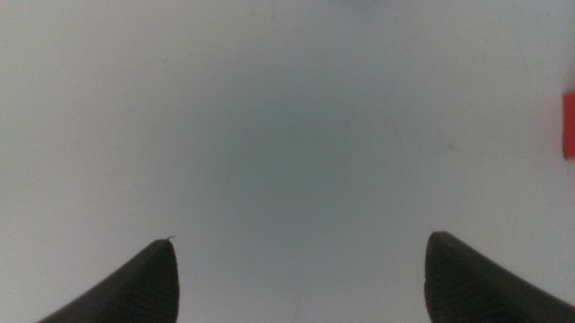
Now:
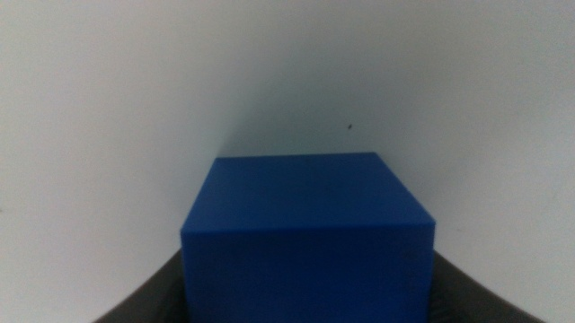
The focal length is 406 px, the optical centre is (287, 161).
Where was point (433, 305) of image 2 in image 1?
on the gripper
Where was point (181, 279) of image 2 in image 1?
on the gripper
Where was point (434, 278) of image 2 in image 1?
on the gripper
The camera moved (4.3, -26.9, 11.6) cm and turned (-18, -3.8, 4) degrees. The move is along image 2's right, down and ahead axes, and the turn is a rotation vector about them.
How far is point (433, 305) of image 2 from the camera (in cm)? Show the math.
In image 1: it moves with the camera, so can't triangulate
Estimated depth ≈ 8.7 cm
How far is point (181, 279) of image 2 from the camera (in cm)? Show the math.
In image 1: it moves with the camera, so can't triangulate
Estimated depth ≈ 9.2 cm
